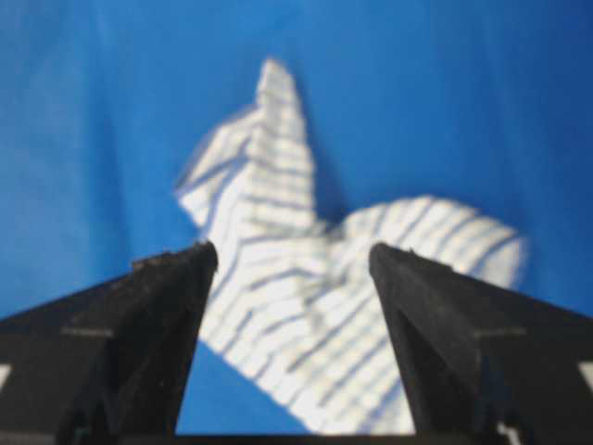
Does the spot at <462, 146> fall at a range of less than 10 inches from the camera? No.
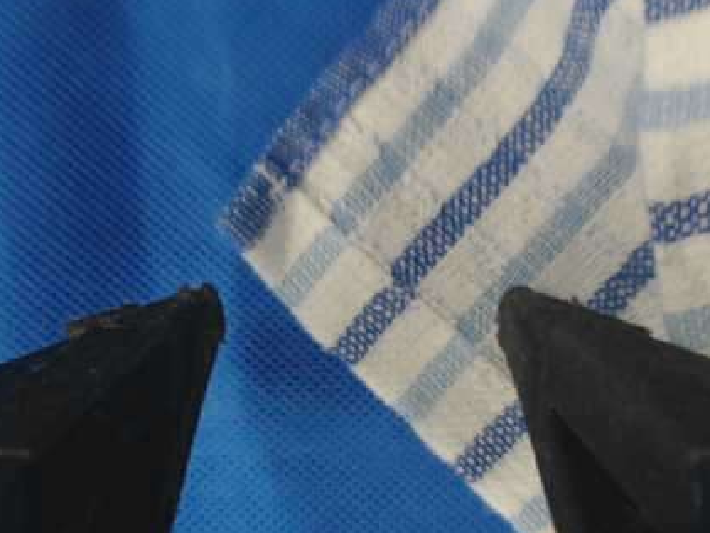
Does the spot at <309, 515> fall at a range of less than 10 inches from the camera? Yes.
